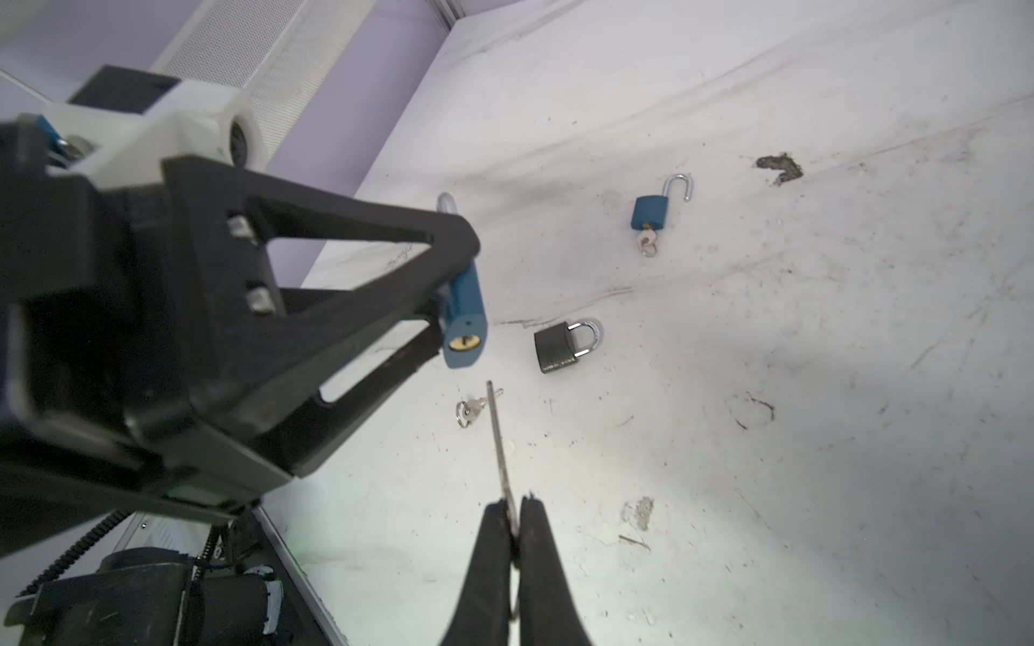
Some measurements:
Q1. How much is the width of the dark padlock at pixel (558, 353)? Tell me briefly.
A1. Somewhere near 31 mm.

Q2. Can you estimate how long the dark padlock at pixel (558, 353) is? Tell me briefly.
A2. Best guess, 51 mm.

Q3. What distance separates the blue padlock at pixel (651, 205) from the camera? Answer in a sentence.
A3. The camera is 291 mm from the blue padlock at pixel (651, 205).

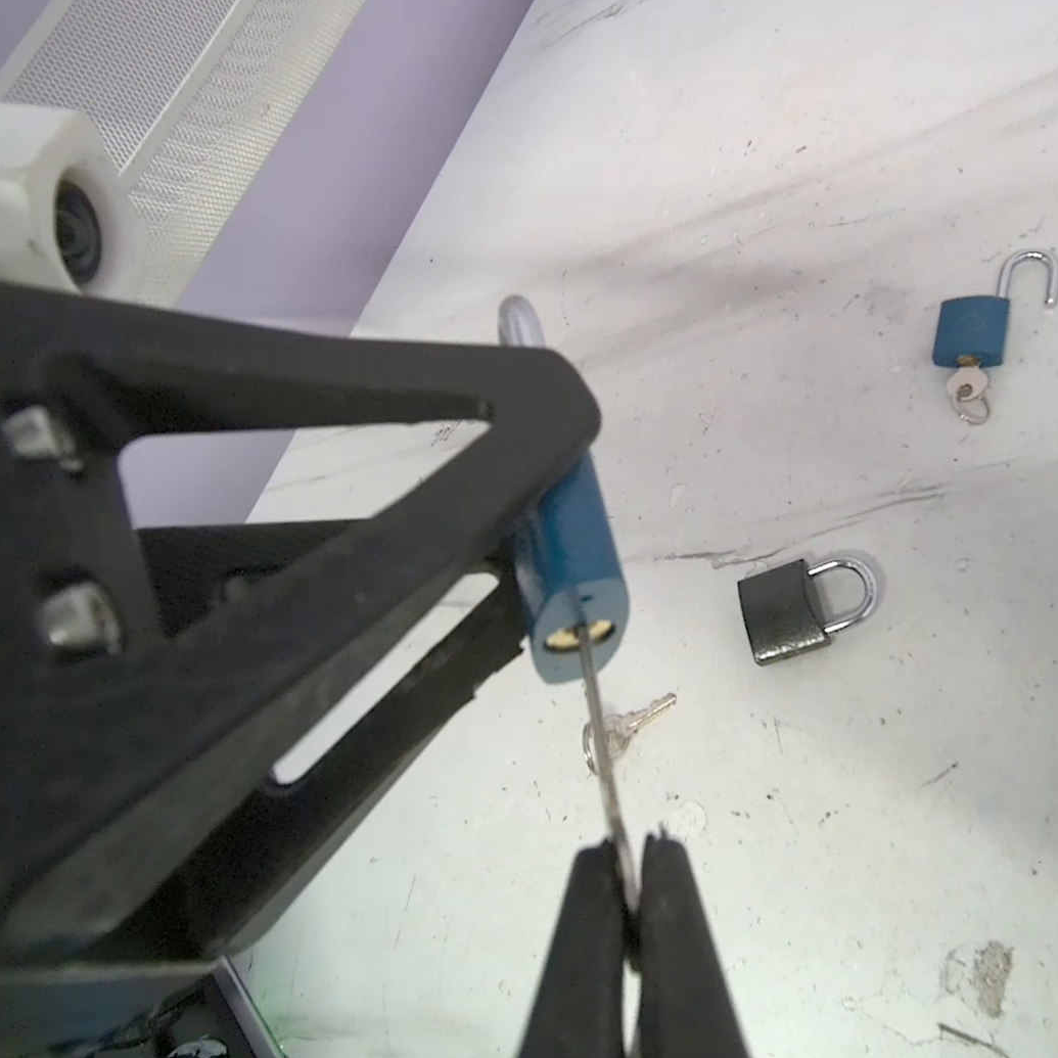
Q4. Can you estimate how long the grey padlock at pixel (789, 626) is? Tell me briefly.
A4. Best guess, 51 mm.

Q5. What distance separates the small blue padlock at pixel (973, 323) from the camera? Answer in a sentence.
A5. The camera is 268 mm from the small blue padlock at pixel (973, 323).

